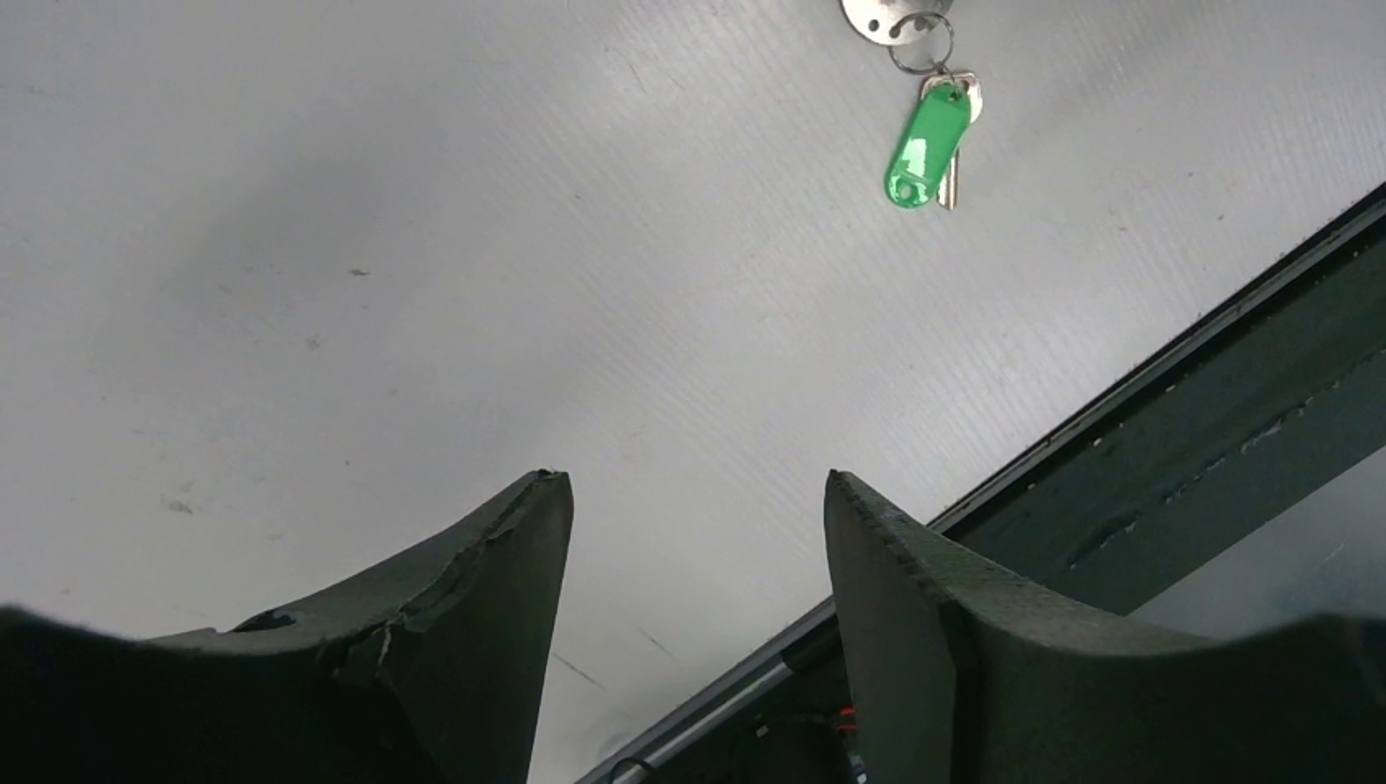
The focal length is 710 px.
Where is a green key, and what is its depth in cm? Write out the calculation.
Position in the image: (940, 121)
Edge pixels: (904, 134), (952, 157)
Size in pixels = √((952 − 904)² + (157 − 134)²) = 53 px
Real size ≈ 2.2 cm
Distance from the camera = focal length × real size / size in pixels = 710 × 2.2 / 53 = 29.5 cm
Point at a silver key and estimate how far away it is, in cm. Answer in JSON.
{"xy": [960, 77], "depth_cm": 27.5}
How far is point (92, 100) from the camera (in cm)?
23.6
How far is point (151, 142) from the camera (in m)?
0.243
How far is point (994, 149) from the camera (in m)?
0.290
